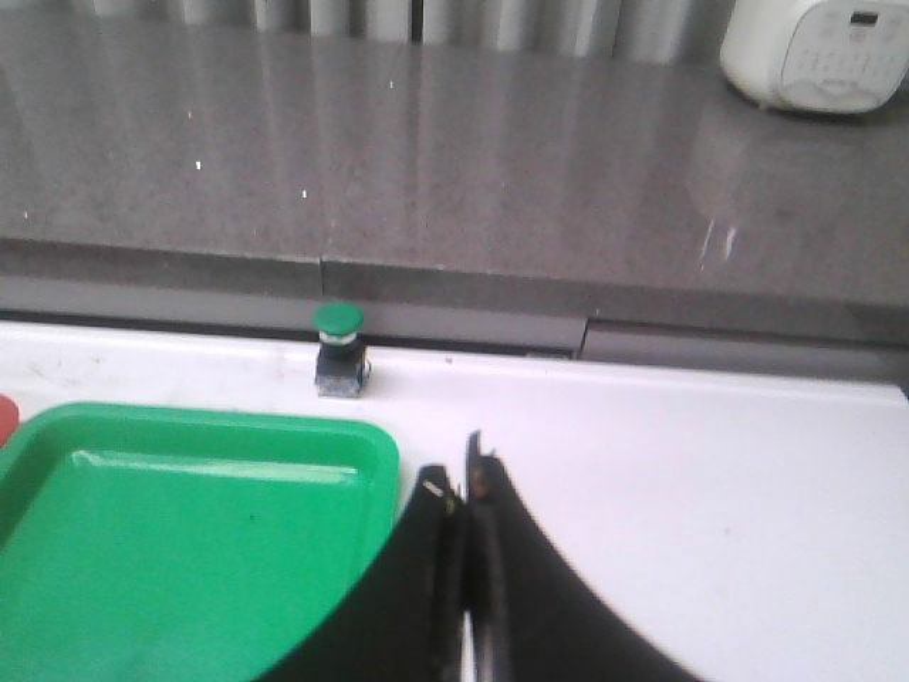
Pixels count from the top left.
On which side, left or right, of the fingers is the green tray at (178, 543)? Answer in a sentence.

The lateral correction needed for the green tray at (178, 543) is to the left.

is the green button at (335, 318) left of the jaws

yes

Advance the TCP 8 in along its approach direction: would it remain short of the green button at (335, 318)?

yes

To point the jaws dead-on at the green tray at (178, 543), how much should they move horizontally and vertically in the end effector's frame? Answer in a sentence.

In the gripper's frame, pointing the fingers straight at the green tray at (178, 543) calls for a shift of 0.178 m left and 0.217 m down.

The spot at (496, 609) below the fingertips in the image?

Yes.

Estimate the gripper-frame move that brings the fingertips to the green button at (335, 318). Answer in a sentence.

The hand-frame displacement from the fingertips to the green button at (335, 318) is 0.093 m left, 0.111 m down and 0.401 m forward.

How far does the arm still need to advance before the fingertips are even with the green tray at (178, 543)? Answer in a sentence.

Depth-wise, along the approach, the green tray at (178, 543) lies in front of the fingers by 0.273 m.

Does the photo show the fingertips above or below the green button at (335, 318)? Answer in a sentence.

The fingertips appear below the green button at (335, 318) in the photo.

